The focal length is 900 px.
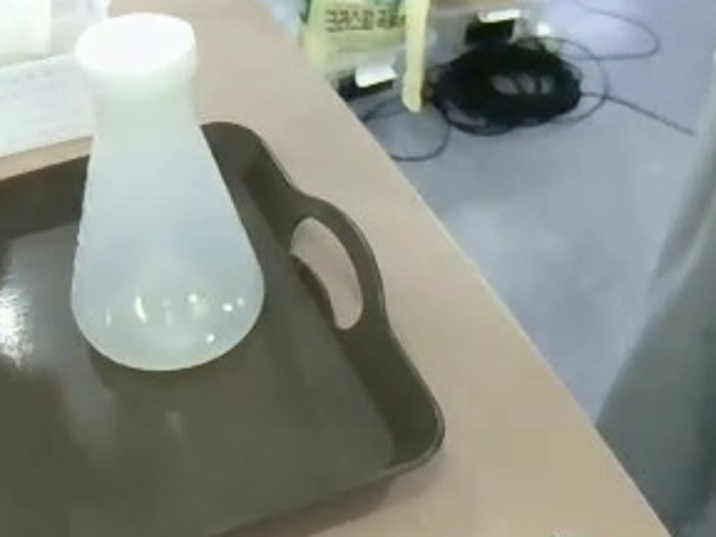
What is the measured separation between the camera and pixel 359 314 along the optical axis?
487 mm

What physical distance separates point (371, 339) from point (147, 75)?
0.596 ft

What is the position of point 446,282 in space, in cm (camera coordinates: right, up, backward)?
(5.1, -0.7, -51.7)

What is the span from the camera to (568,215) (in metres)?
1.942

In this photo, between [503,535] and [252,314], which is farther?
[252,314]

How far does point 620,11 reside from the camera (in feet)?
8.679

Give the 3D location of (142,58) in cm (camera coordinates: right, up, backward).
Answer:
(-8.7, 8.8, -35.6)

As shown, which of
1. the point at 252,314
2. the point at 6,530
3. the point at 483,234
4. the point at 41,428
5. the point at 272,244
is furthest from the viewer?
the point at 483,234

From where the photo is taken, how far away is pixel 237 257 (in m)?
0.458

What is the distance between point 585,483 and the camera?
0.426 meters

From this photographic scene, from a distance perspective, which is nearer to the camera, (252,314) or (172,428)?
(172,428)

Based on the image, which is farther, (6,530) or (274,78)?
(274,78)

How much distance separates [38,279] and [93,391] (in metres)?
0.095

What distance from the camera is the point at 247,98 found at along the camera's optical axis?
639 millimetres

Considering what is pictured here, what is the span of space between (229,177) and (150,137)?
19.0 cm

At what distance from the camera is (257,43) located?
69.5 centimetres

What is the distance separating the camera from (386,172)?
58.5 cm

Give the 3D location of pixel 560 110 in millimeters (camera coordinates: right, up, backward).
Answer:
(503, 395, -2173)

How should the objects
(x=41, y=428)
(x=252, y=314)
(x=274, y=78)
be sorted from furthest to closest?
(x=274, y=78), (x=252, y=314), (x=41, y=428)

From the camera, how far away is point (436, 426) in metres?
0.414

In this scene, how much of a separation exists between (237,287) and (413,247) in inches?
4.84

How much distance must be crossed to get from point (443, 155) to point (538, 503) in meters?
1.694

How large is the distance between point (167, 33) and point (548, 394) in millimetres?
262
